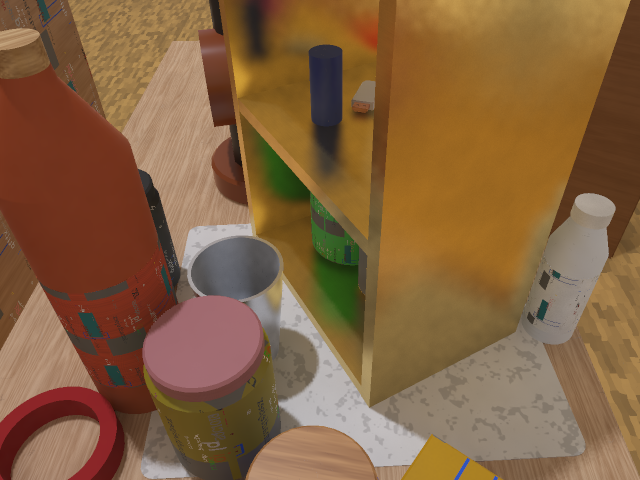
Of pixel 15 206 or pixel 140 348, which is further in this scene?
pixel 140 348

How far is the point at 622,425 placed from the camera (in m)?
1.449

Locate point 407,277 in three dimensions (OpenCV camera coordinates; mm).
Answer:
(61, 26, 377)

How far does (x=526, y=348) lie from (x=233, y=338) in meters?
0.292

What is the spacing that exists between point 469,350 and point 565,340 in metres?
0.096

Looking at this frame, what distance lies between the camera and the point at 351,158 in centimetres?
42.6

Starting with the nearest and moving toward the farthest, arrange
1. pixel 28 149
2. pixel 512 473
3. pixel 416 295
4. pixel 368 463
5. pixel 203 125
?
pixel 28 149 → pixel 368 463 → pixel 416 295 → pixel 512 473 → pixel 203 125

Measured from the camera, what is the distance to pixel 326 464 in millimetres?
331

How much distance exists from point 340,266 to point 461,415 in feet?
0.640

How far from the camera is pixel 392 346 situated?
0.425m

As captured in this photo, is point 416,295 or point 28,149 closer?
point 28,149

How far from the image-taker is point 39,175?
0.310 metres

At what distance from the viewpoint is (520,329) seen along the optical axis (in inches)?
20.76

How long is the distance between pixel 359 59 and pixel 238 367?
1.117 ft

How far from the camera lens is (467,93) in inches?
11.72

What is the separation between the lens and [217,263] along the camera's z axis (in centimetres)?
48.0

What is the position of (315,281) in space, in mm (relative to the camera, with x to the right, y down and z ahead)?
(-5, 43, 563)
